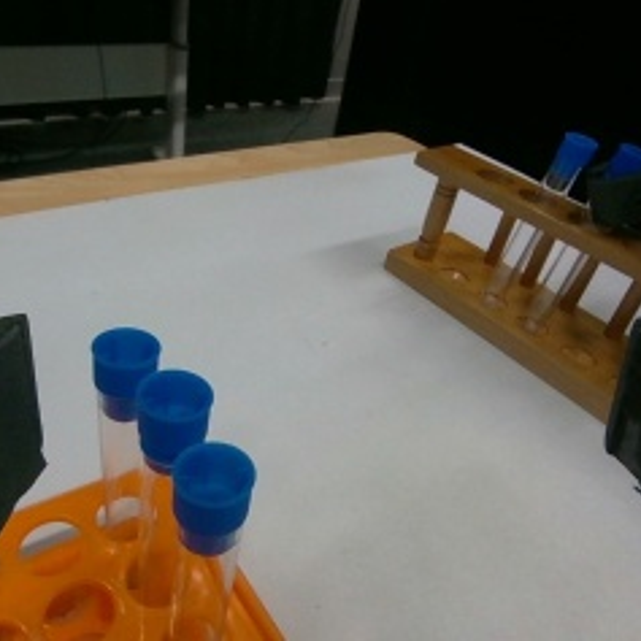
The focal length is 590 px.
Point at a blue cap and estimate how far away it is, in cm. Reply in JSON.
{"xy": [215, 471], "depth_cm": 11.9}
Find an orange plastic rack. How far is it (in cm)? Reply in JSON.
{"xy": [47, 590], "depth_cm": 15.6}
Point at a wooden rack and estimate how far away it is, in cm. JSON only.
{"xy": [572, 350], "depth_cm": 33.7}
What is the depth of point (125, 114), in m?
2.240
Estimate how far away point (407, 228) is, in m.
0.462
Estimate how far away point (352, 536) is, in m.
0.237
